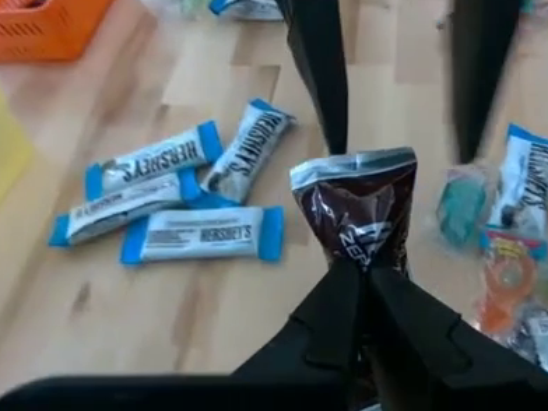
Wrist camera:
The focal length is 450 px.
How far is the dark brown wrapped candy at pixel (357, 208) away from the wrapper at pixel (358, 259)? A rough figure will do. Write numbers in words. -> twelve millimetres
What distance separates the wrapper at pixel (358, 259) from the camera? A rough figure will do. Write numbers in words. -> one hundred three millimetres
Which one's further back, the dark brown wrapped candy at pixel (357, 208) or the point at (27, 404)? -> the dark brown wrapped candy at pixel (357, 208)
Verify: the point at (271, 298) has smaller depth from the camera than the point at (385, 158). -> no
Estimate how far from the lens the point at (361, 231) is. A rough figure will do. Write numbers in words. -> one hundred four millimetres
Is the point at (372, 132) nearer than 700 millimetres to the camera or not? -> yes
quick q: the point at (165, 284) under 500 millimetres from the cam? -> yes
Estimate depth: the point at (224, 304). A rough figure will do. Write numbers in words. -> two hundred fifty-two millimetres
